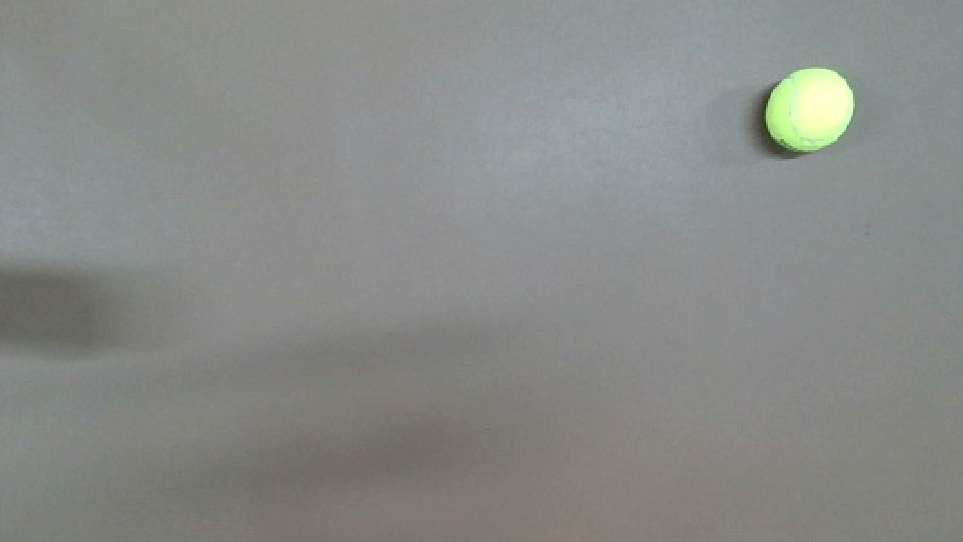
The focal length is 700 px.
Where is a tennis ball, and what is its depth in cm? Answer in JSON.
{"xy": [812, 103], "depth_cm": 55.5}
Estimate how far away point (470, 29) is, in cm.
60.1
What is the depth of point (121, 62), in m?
0.615
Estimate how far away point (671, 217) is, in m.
0.632
